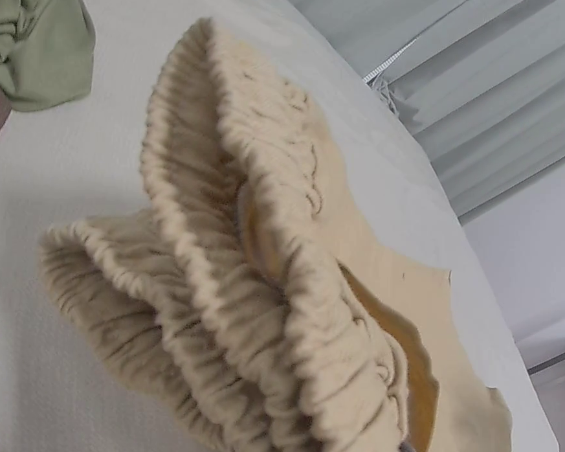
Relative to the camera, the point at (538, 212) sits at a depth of 1720mm.
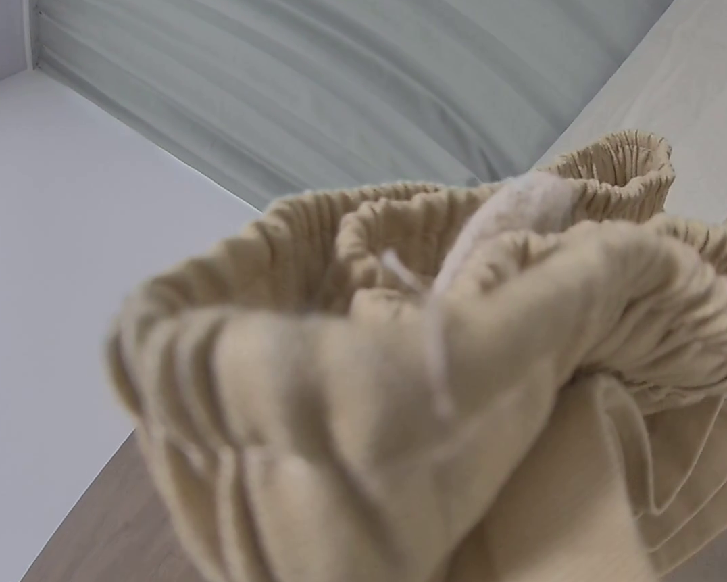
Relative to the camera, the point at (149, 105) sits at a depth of 1253mm.
